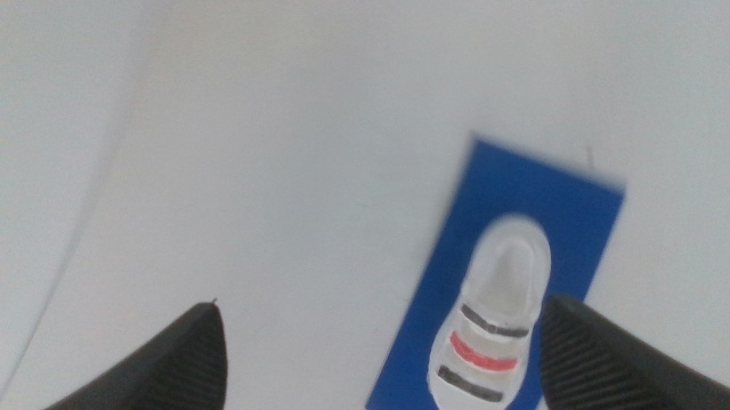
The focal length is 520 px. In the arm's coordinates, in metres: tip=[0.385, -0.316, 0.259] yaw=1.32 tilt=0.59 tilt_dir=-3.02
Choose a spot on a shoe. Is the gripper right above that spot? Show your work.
Shoe: pixel (480, 349)
Going straight down, the gripper lands at: (461, 301)
Error right in the image ≈ 0.010 m
Error up in the image ≈ -0.031 m
Image right, in the arm's axes = (cos(yaw), sin(yaw)) = (cos(1.32), sin(1.32)) = (0.248, 0.969)
Image up, in the arm's axes = (-sin(yaw), cos(yaw)) = (-0.969, 0.248)
Move = error right * image right + error up * image up = 0.010 * (0.248, 0.969) + (-0.031) * (-0.969, 0.248) = (0.033, 0.002) m
Target = tip + move = (0.385, -0.316) + (0.033, 0.002) = (0.418, -0.314) m
Distance to move = sqrt(0.033^2 + 0.002^2) = 0.033 m
Lined up (within 0.02 m)? 0.033 >= 0.02, so no
